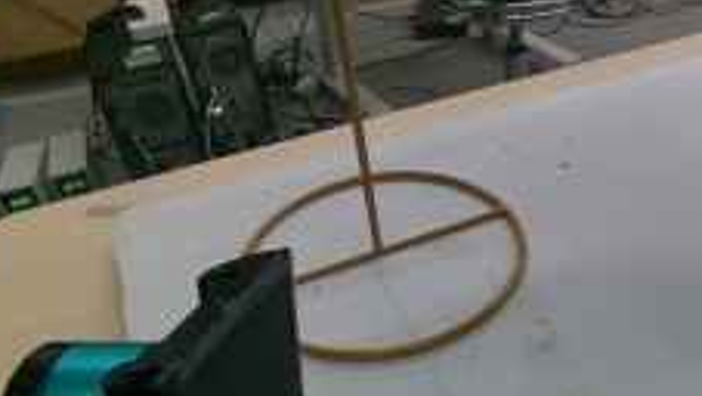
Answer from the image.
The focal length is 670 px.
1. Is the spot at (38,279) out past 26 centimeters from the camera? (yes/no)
Yes
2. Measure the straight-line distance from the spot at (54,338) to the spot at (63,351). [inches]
13.5 inches
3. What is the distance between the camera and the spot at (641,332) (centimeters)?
30.0 centimeters
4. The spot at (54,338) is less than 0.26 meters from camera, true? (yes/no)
No
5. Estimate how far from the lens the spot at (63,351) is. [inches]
3.4 inches
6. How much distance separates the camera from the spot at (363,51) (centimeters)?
236.0 centimeters
